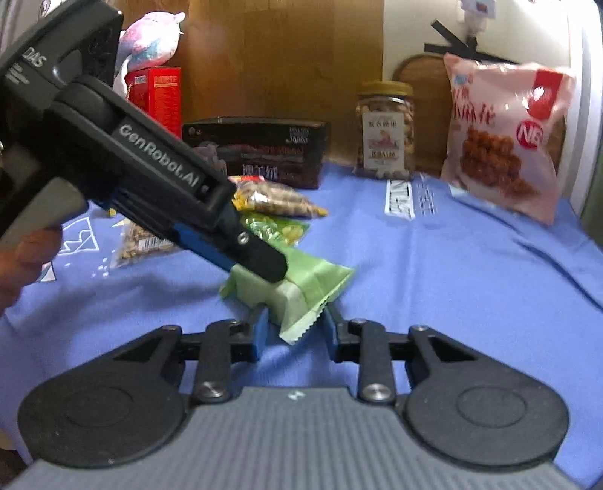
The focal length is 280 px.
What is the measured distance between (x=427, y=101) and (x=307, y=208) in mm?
307

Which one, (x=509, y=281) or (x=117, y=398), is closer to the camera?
(x=117, y=398)

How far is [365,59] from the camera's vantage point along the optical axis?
15.18 inches

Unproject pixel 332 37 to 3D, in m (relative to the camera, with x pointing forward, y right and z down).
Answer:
(0.381, 0.060, -0.355)

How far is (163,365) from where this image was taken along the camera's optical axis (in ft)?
0.208

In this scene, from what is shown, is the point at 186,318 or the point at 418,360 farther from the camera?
the point at 186,318

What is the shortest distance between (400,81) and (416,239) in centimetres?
32.5

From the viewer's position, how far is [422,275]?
0.168 m

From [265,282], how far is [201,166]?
6.5 centimetres

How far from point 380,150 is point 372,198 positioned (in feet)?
0.357

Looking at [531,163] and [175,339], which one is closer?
[175,339]

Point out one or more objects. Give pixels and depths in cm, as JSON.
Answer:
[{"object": "jar", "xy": [384, 136], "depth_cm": 34.9}, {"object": "pink bag", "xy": [501, 140], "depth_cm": 26.4}, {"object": "dark box", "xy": [260, 151], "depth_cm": 32.2}]

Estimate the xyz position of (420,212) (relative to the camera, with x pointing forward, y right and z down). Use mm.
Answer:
(253, 120, -31)

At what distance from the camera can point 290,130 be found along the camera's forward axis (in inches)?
11.87

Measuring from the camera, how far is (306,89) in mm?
447

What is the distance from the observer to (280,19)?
1.270 feet

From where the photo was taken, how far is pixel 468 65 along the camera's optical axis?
0.290 m

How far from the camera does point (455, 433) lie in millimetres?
38
